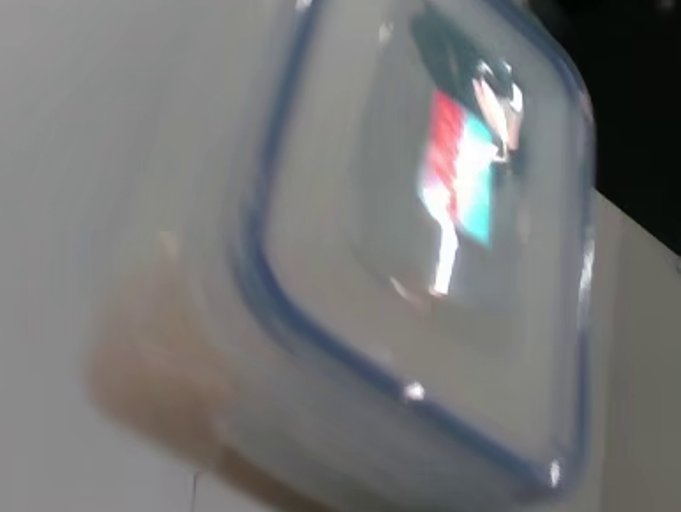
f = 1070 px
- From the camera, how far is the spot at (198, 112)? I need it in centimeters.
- I'd estimate 62.6 cm.
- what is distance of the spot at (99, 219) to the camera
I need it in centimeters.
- Its depth is about 55.7 cm.
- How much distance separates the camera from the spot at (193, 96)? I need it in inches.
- The spot at (193, 96) sits about 24.5 in away.
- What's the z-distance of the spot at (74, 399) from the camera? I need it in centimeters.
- 55.3 cm, roughly.
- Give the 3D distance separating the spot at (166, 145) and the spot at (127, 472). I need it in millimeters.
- I get 182 mm.
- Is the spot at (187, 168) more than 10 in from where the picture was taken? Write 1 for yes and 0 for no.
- 1
